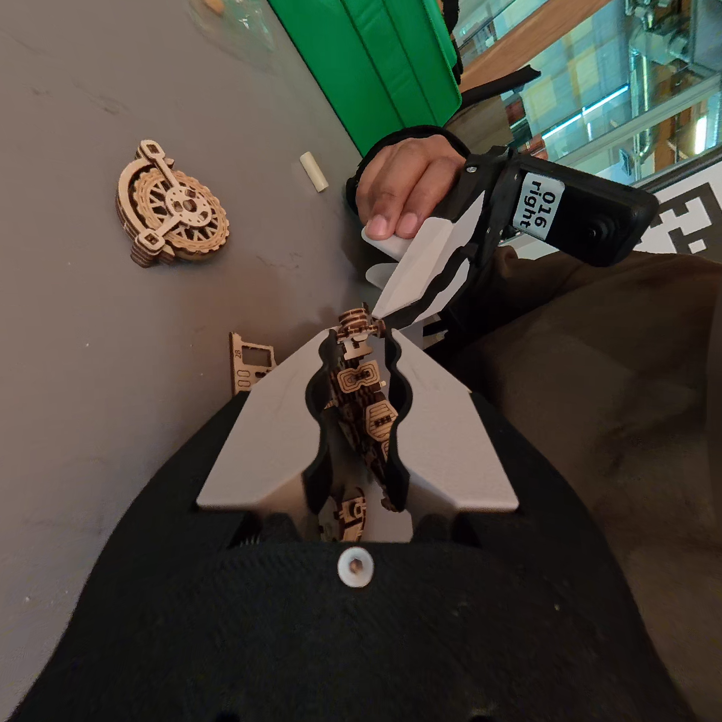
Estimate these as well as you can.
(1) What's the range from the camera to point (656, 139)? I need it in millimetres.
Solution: 3364 millimeters
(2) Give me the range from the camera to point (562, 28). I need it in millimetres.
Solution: 1829 millimeters
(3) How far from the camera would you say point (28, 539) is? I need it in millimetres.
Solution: 76 millimeters
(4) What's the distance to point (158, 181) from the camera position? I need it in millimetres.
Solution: 113 millimeters
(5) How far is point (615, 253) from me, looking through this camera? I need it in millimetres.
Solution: 190 millimeters
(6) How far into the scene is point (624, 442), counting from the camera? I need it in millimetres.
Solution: 225 millimeters
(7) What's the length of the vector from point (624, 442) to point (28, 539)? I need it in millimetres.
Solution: 316 millimeters
